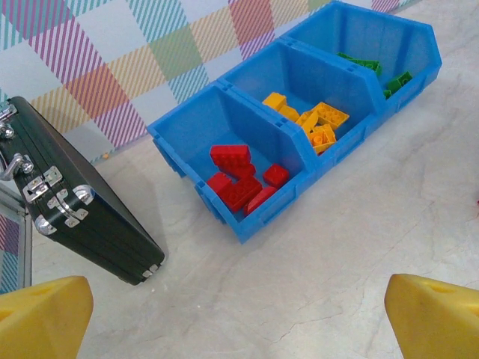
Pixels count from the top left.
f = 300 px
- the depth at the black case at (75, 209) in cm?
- 29.6 centimeters
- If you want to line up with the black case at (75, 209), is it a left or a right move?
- left
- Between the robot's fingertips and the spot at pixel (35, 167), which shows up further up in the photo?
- the spot at pixel (35, 167)
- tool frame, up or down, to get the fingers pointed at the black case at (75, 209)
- down
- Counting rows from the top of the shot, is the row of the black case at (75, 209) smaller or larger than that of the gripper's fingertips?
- smaller
